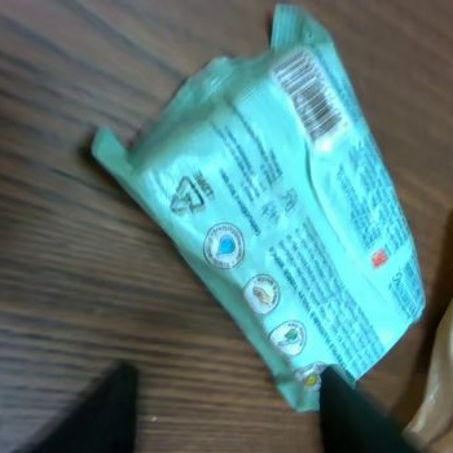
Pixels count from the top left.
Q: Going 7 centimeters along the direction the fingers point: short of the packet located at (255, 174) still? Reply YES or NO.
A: NO.
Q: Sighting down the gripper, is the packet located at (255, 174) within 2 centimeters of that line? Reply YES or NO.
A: NO.
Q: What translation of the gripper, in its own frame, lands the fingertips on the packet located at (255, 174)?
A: 0.5 centimeters right, 3.7 centimeters up and 4.0 centimeters forward.
